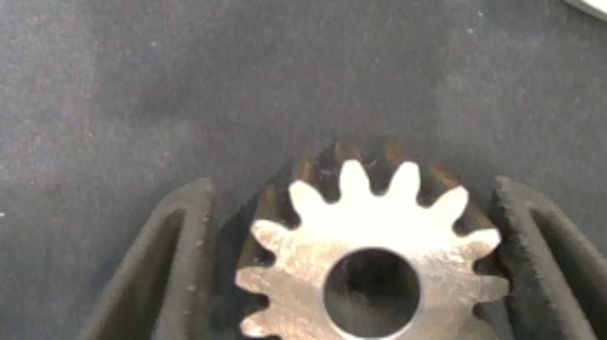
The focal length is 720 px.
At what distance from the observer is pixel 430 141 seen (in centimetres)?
12.8

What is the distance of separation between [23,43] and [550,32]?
0.089m

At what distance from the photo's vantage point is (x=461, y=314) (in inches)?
4.11

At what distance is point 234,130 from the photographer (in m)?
0.128

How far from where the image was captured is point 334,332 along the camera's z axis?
10.6 cm

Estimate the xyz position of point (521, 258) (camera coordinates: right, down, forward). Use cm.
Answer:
(3.0, 1.3, 10.1)

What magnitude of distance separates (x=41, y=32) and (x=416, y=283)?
0.076 meters

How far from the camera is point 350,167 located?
3.98 inches

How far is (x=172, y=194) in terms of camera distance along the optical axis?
123 millimetres

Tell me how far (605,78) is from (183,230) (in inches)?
2.99

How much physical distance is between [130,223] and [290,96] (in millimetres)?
37

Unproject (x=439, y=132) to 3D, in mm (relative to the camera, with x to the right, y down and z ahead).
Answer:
(24, -6, 128)

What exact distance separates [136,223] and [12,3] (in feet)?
0.141

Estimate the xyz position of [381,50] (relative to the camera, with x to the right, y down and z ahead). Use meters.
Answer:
(0.013, -0.020, 0.125)

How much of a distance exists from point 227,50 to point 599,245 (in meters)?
0.075

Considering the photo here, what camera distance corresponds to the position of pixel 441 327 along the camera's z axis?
105 mm

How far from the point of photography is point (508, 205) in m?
0.110

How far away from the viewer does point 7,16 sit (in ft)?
0.407
